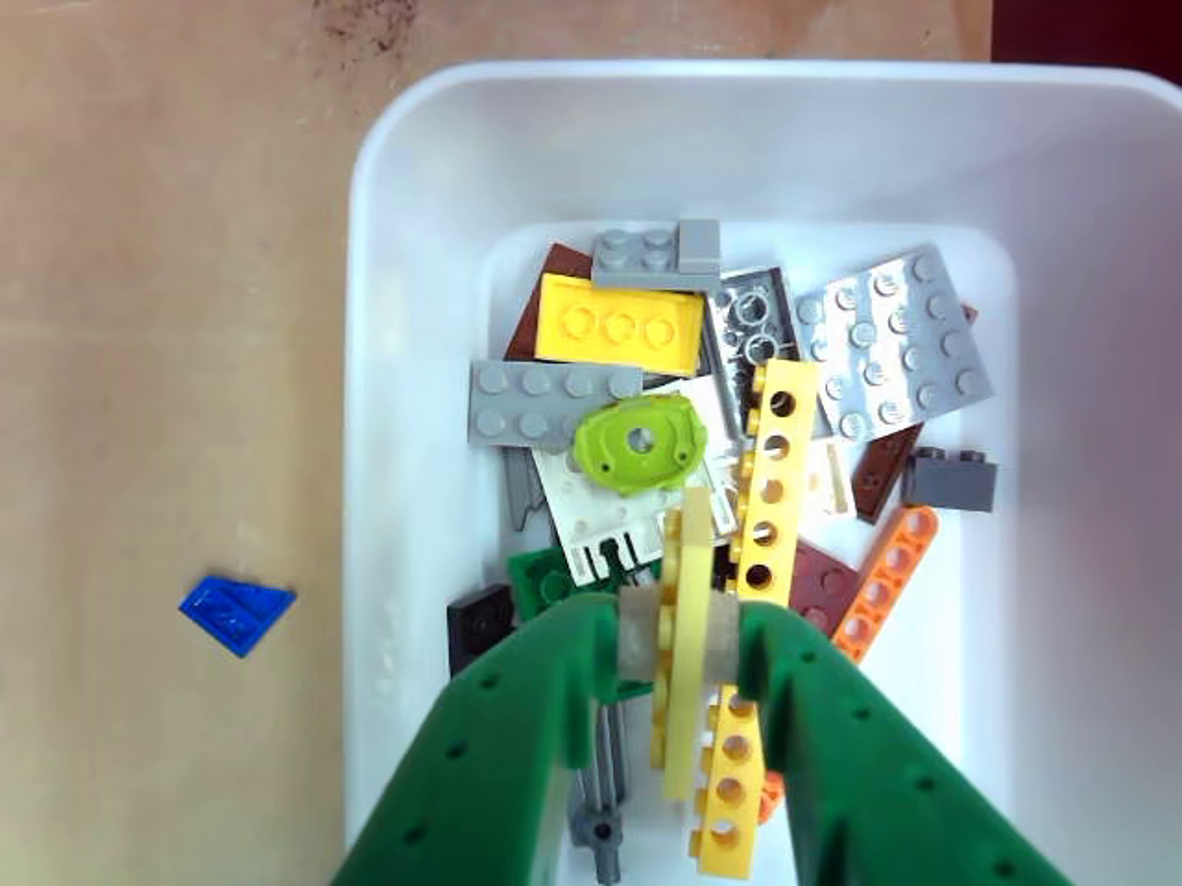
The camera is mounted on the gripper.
1. How wide does the hand have to open to take the yellow plate at x=617, y=327?
~2.3 cm
2. Distance of the yellow holed beam at x=772, y=501 relative to the blue wedge at x=239, y=613?
~19.6 cm
3. Estimate the distance between the camera and the yellow holed beam at x=772, y=501.
~19.8 cm
4. The length of the yellow plate at x=617, y=327 is what?
~5.4 cm
5. From this vantage point, how far off is the blue wedge at x=239, y=613?
~23.8 cm
6. What's the depth to the yellow plate at x=617, y=327?
~20.6 cm
